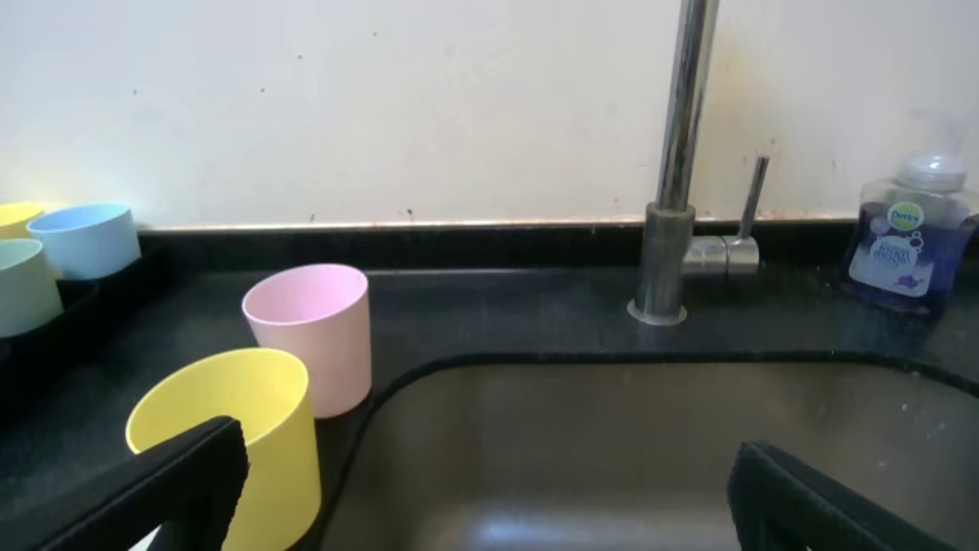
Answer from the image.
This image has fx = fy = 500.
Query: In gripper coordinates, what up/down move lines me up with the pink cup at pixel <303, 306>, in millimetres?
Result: 100 mm down.
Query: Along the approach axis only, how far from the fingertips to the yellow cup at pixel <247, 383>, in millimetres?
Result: 137 mm.
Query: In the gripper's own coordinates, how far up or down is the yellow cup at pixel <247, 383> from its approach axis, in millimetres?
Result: 99 mm down.
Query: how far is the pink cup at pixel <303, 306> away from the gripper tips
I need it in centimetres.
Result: 27.2 cm.
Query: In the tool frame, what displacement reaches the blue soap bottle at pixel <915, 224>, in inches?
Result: 12.7 in to the right, 2.6 in down and 11.5 in forward.
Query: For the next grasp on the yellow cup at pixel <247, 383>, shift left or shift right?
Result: Left.
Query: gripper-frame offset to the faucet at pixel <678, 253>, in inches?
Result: 5.4 in to the right, 3.2 in down and 10.6 in forward.
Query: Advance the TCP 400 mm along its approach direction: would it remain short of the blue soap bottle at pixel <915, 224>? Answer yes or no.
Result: No.
